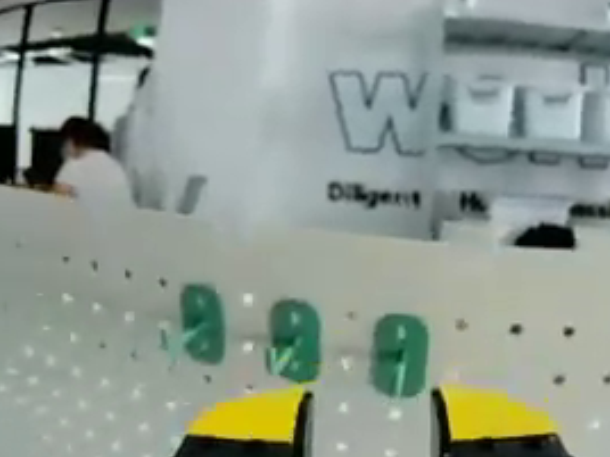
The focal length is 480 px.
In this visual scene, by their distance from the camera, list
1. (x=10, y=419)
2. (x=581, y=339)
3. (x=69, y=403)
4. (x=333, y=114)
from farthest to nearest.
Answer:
(x=333, y=114) > (x=10, y=419) > (x=69, y=403) > (x=581, y=339)

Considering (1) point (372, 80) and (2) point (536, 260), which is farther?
(1) point (372, 80)

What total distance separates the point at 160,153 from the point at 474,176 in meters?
1.781

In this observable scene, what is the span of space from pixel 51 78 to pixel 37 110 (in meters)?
0.334

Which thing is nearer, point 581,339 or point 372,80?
point 581,339

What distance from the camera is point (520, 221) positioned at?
7.305 ft

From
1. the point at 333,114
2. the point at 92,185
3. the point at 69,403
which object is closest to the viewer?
the point at 69,403

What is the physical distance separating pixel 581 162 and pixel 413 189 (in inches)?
38.55

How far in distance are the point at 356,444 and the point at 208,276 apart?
0.117m

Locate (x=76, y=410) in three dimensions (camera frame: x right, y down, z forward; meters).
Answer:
(-0.164, 0.132, 0.298)

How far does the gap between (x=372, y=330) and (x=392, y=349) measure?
1.3cm

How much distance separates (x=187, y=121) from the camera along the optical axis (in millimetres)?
2715

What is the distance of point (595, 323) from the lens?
0.194 m

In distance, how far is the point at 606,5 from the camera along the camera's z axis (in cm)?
215.1

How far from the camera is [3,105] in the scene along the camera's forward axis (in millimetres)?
4137

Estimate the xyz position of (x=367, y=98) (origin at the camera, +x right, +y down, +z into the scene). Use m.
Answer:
(0.350, -0.734, 2.652)

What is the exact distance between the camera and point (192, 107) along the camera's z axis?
2701 millimetres

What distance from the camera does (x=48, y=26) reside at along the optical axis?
12.591 ft

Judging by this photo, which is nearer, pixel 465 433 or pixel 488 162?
pixel 465 433

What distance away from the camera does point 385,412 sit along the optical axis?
0.230m

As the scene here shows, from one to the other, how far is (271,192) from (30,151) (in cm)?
256.8

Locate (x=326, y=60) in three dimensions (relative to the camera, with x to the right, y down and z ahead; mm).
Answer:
(114, -975, 2686)

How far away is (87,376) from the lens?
28.7 centimetres
